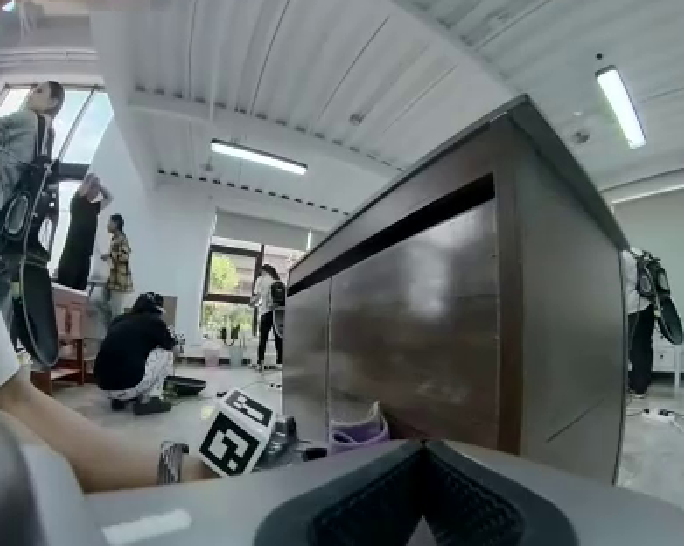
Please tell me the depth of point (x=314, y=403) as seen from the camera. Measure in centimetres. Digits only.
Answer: 53.3
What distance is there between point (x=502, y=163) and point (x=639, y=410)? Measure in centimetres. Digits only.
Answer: 221.2
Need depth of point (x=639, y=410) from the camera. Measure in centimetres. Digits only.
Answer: 87.6
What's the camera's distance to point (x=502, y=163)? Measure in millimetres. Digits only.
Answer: 180
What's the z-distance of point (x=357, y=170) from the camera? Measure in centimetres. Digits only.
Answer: 351.8
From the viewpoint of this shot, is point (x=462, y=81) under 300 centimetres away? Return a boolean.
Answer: true
